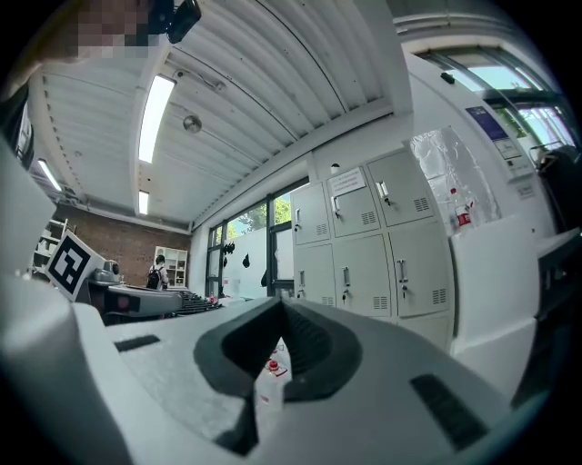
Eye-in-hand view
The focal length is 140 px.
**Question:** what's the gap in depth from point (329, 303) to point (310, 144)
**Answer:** 84 cm

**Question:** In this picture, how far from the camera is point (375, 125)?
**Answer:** 114 cm

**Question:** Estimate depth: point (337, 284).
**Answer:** 72 cm

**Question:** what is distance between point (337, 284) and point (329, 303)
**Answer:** 12 cm

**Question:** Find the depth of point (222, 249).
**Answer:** 317 cm

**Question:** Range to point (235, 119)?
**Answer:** 131 cm

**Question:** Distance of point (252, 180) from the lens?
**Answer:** 220 cm

